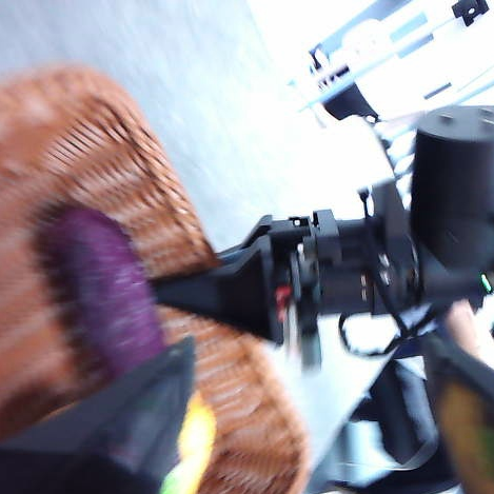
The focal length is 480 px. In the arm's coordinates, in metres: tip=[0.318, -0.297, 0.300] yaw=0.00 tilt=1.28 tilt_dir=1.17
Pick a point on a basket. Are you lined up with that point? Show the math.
Basket: pixel (59, 137)
Going straight down, the gripper lands: left of the picture
Gap right in the picture ≈ -0.056 m (as if seen from straight overhead; perspective puts the point's pixel right of the landing spot)
Gap up in the picture ≈ 0.149 m
Picture right, in the arm's axes = (cos(yaw), sin(yaw)) = (cos(0.00), sin(0.00)) = (1.000, 0.000)
Picture up, in the arm's axes = (-sin(yaw), cos(yaw)) = (0.000, 1.000)
Move = gap right * picture right + gap up * picture up = -0.056 * (1.000, 0.000) + 0.149 * (0.000, 1.000) = (-0.056, 0.149) m
Target = tip + move = (0.318, -0.297) + (-0.056, 0.149) = (0.262, -0.148) m
Length of the move = sqrt((-0.056)^2 + 0.149^2) = 0.159 m
Lined up (within 0.02 m)? 0.159 >= 0.02, so no
